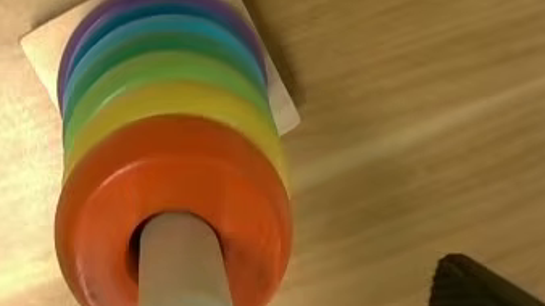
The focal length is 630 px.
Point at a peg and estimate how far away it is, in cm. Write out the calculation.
Location: (186, 303)
Opposite edges: (139, 297), (231, 297)
Size in the image = 231 - 139 = 92 px
Physical size ≈ 1.4 cm
Depth = focal length * physical size / size in the image = 630 * 1.4 / 92 = 9.6 cm
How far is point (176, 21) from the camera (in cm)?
19.0
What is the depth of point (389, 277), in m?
0.292
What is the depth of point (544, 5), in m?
0.269
